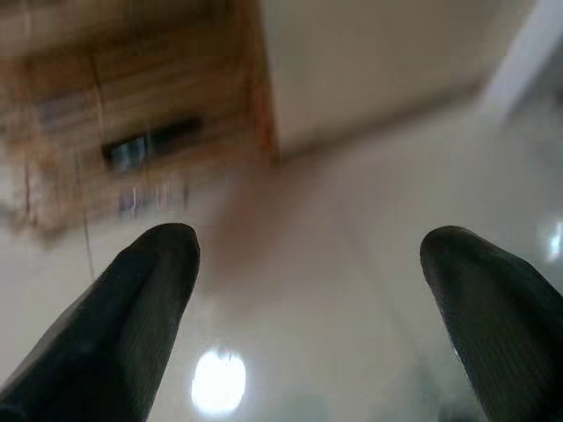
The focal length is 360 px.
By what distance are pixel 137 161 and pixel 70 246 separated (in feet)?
0.86

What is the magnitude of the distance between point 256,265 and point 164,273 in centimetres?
73.4

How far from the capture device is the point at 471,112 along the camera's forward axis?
93.1 centimetres

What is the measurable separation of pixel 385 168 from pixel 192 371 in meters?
0.62

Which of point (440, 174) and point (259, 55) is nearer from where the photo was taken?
point (259, 55)

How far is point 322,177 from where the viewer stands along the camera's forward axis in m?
0.88

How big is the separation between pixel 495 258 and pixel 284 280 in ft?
2.39

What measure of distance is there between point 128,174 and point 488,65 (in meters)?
0.91

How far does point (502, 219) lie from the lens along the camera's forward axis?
31.81 inches

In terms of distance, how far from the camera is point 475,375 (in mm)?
76

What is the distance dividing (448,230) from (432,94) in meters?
0.90

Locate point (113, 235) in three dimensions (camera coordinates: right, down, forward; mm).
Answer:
(-400, 58, 840)

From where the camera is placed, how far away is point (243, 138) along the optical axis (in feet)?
2.83

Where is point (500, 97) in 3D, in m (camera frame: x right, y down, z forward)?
(0.536, -0.282, 0.889)

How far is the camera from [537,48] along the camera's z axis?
2.600 feet

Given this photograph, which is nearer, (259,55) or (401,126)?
(259,55)

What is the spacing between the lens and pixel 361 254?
0.80m

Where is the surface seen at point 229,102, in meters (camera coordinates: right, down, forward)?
(-0.120, -0.234, 0.779)

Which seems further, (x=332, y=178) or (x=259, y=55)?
(x=332, y=178)

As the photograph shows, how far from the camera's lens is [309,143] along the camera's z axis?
881 millimetres

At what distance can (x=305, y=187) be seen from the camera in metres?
0.87
